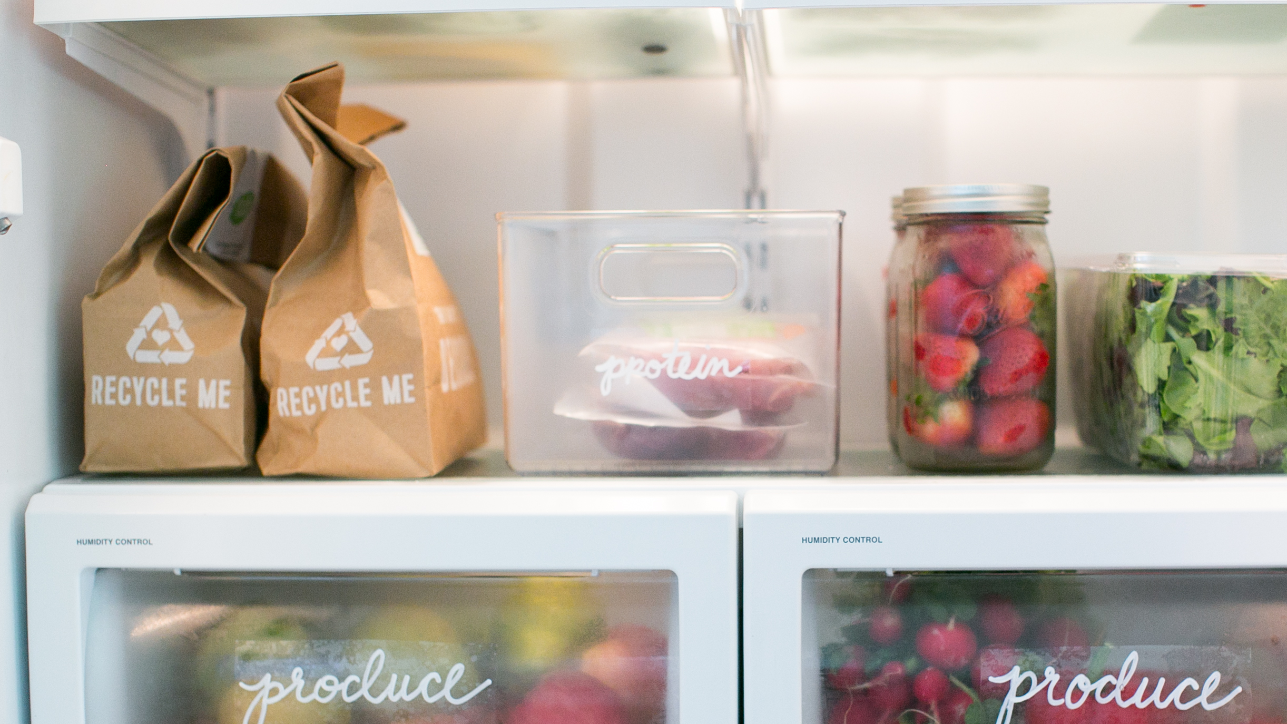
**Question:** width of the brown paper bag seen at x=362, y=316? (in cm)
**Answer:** 11.7cm

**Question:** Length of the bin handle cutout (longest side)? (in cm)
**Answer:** 9.9cm

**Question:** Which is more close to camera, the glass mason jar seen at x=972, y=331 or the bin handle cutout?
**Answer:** the glass mason jar

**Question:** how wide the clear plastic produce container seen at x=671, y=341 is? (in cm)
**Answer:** 20.4cm

